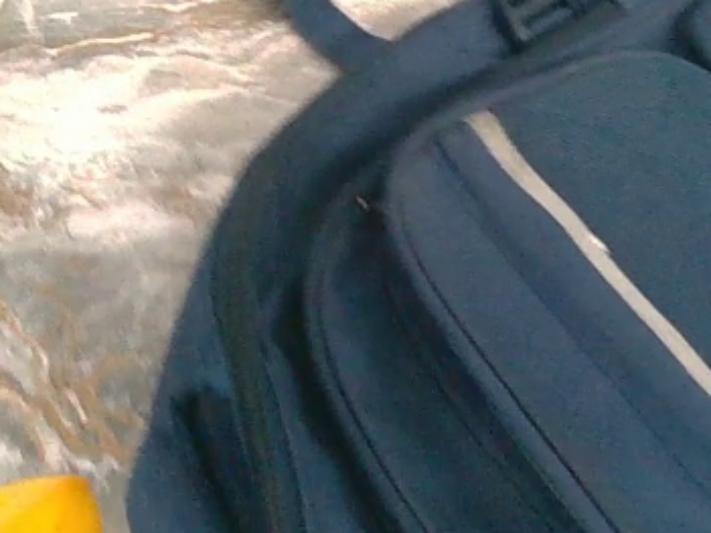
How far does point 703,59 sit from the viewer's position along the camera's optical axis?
27.6 centimetres

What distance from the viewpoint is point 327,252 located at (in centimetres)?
22.5

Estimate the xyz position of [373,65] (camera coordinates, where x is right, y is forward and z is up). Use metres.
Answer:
(0.006, 0.260, 0.066)

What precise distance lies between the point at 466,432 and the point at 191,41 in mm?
190

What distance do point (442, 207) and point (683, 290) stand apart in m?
0.074

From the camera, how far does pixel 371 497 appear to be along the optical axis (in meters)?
0.201

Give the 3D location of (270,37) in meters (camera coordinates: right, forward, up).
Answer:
(-0.033, 0.316, 0.091)

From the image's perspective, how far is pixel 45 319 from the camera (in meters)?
0.256

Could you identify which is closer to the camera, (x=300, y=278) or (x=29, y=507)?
(x=29, y=507)

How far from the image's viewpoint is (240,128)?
29.7 cm

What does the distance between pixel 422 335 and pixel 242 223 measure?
0.059 metres

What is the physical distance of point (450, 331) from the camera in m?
0.206

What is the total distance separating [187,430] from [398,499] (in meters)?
0.054

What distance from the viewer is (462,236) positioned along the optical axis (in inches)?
8.75

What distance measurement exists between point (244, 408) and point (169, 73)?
15.2 cm

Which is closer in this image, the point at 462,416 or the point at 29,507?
the point at 29,507

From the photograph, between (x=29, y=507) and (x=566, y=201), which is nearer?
(x=29, y=507)

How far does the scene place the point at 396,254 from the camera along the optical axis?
218 millimetres

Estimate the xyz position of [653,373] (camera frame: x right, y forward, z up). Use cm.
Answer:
(8.1, 21.0, -2.9)

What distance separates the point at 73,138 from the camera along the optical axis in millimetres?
283

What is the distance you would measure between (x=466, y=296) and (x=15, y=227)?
0.487ft
